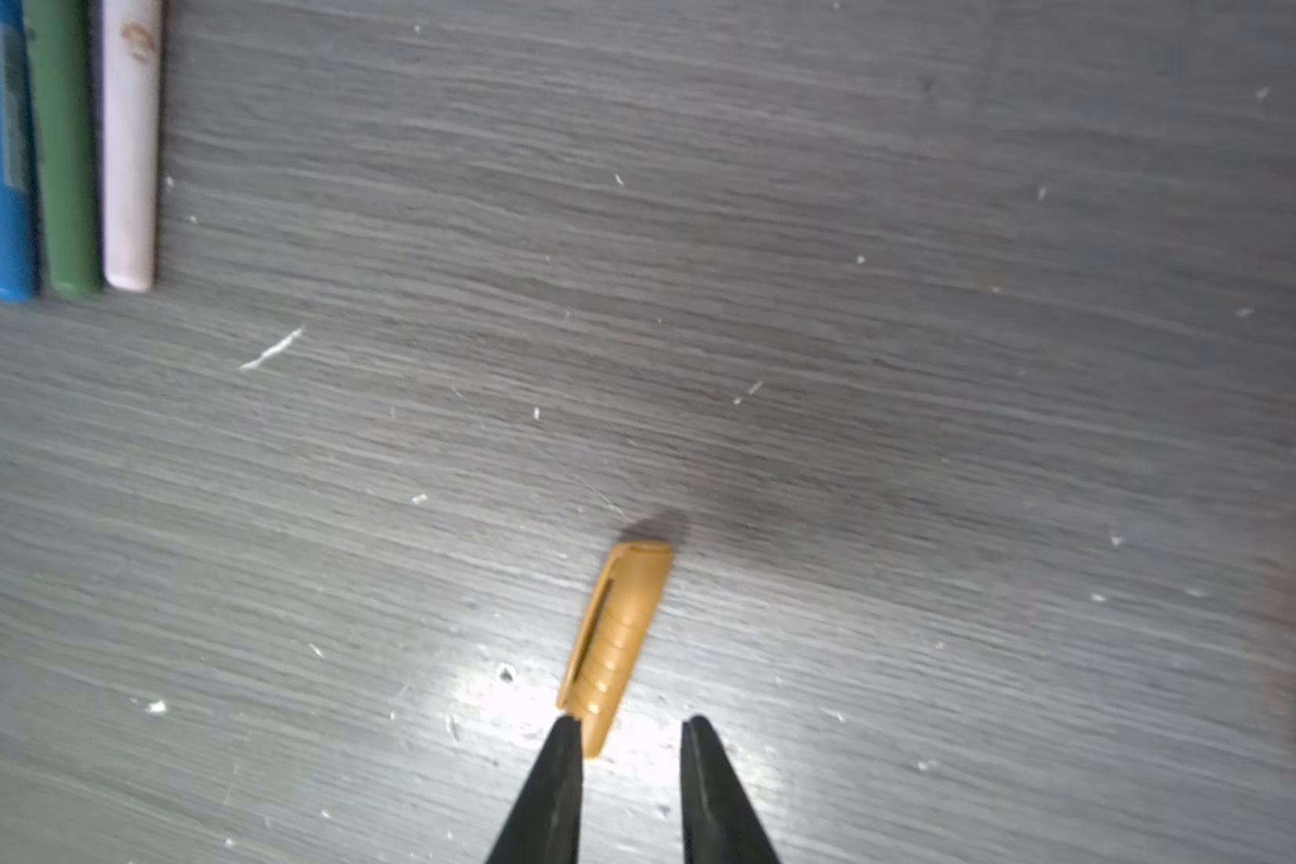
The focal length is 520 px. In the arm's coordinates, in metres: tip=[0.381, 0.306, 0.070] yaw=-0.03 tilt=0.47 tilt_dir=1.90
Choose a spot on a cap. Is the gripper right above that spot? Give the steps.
Cap: at (618, 632)
Spot straight below the gripper: (662, 628)
Offset right in the picture ≈ -0.011 m
Offset up in the picture ≈ 0.000 m
Picture right, in the arm's axes = (cos(yaw), sin(yaw)) = (cos(-0.03), sin(-0.03)) = (1.000, -0.030)
Picture up, in the arm's axes = (-sin(yaw), cos(yaw)) = (0.030, 1.000)
Move = offset right × picture right + offset up × picture up = -0.011 × (1.000, -0.030) + 0.000 × (0.030, 1.000) = (-0.011, 0.000) m
Target = tip + move = (0.381, 0.306) + (-0.011, 0.000) = (0.370, 0.306) m
Distance to move = √((-0.011)² + 0.000²) = 0.011 m
Lined up (within 0.02 m)? 0.011 < 0.02, so yes
